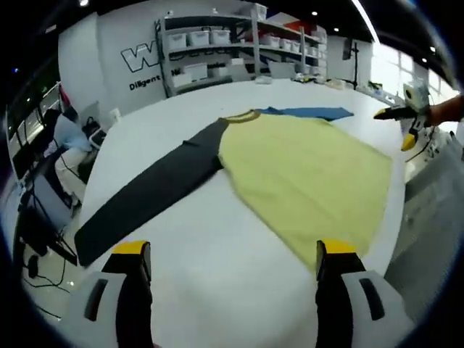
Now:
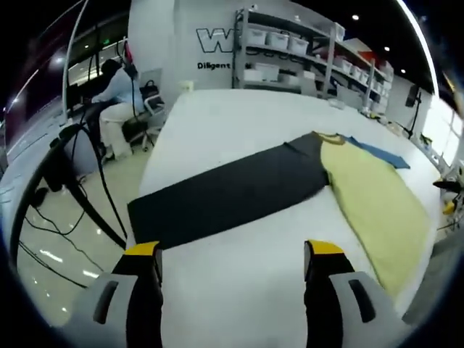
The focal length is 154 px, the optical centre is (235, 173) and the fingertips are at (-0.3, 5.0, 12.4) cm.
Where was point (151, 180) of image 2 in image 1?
[85, 209]
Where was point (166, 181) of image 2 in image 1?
[95, 207]
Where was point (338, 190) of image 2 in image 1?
[230, 171]
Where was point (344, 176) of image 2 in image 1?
[243, 153]
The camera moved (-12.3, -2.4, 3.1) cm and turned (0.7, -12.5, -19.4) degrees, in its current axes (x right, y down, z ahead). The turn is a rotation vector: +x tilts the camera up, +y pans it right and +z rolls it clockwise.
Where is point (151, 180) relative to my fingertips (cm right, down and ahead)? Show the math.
Match in image 1: (85, 209)
Lens distortion: too large to triangulate
Depth by eye ~ 22.3 cm
Right of the camera ~ -13.6 cm
Down from the camera ~ 1.0 cm
From the fingertips = (right, down, depth) - fingertips = (-13.6, 1.0, 22.3) - (-0.3, 5.0, 12.4) = (-13.3, -4.0, 9.9) cm
Between the fingers? no
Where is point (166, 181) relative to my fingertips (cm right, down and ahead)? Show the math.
Match in image 1: (95, 207)
Lens distortion: too large to triangulate
Depth by eye ~ 22.3 cm
Right of the camera ~ -10.7 cm
Down from the camera ~ 1.2 cm
From the fingertips = (right, down, depth) - fingertips = (-10.7, 1.2, 22.3) - (-0.3, 5.0, 12.4) = (-10.4, -3.8, 9.9) cm
Between the fingers? no
